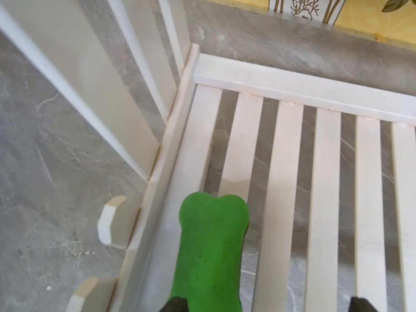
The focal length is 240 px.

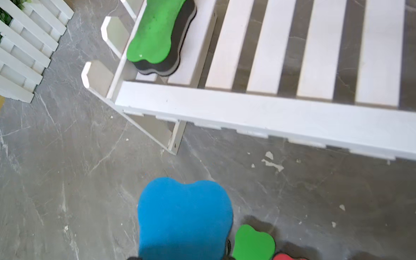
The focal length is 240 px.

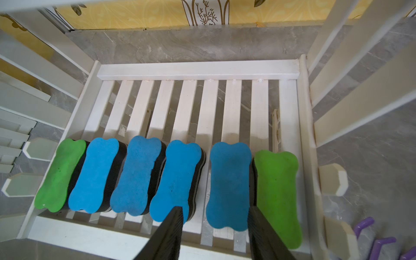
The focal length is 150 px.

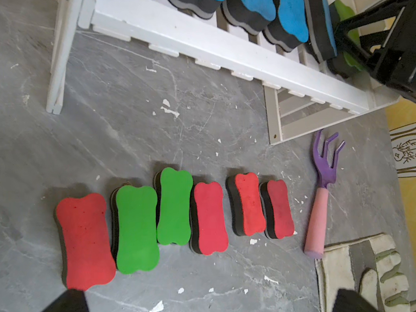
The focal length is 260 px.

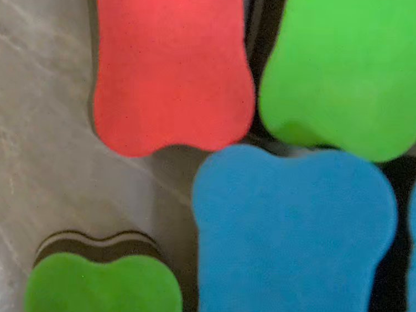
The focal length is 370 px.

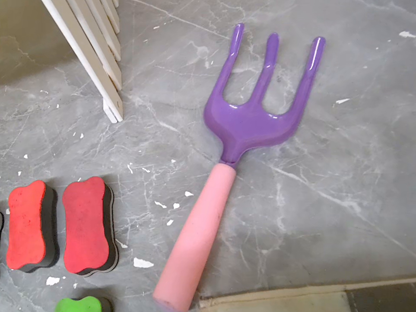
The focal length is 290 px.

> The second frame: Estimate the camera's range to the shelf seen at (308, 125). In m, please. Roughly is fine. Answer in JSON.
{"estimate_m": 0.14}
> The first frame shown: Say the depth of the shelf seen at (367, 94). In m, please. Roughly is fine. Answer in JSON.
{"estimate_m": 0.17}
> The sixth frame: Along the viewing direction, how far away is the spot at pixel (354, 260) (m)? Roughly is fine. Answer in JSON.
{"estimate_m": 0.20}
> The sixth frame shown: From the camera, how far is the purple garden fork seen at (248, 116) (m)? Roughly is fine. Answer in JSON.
{"estimate_m": 0.25}
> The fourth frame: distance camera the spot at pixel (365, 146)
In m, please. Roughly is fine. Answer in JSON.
{"estimate_m": 0.57}
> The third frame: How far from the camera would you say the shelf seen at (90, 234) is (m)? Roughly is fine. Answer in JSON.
{"estimate_m": 0.14}
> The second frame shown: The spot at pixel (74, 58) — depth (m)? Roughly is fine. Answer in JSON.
{"estimate_m": 0.41}
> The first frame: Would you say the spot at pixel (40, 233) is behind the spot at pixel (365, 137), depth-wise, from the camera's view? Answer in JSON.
{"estimate": true}
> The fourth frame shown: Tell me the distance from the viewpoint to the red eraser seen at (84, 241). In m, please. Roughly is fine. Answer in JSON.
{"estimate_m": 0.21}
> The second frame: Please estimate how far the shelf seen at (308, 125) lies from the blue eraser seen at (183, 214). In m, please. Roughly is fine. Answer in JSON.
{"estimate_m": 0.09}
